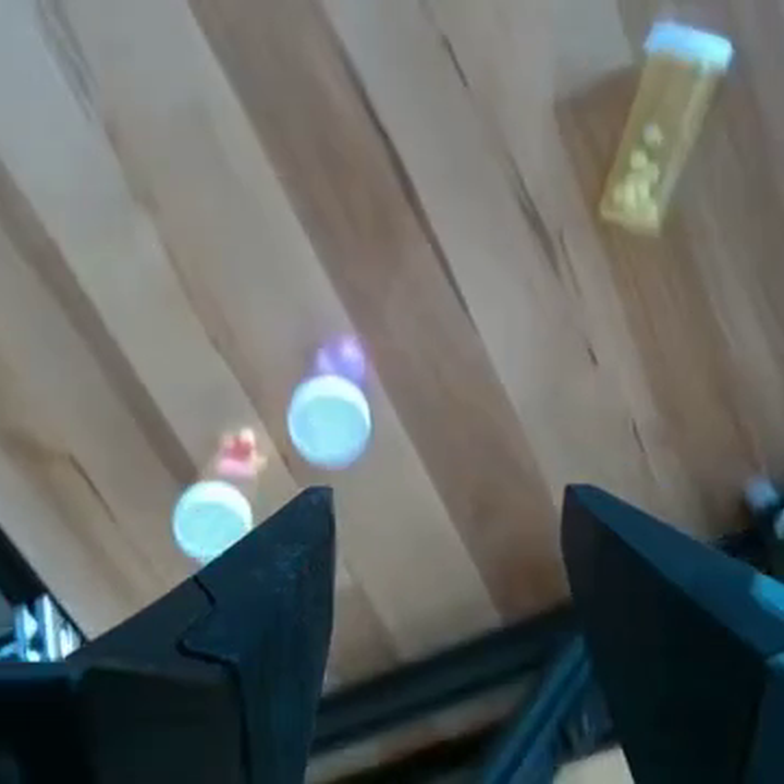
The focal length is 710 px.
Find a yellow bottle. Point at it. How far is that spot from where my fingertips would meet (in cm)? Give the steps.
Where the fingertips would meet: pixel (461, 513), depth ≈ 10.9 cm
Yellow bottle: pixel (654, 131), depth ≈ 25.8 cm
Forward = object depth − fingertip depth = 25.8 − 10.9 = 14.9 cm
Right of the fingertips ≈ 8.6 cm
Down from the fingertips ≈ -11.5 cm
Distance = √(forward² + right² + down²) = √(14.9² + 8.6² + (-11.5)²) = 20.7 cm
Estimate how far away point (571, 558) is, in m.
0.102
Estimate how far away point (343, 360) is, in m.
0.288
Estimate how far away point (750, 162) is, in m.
0.263
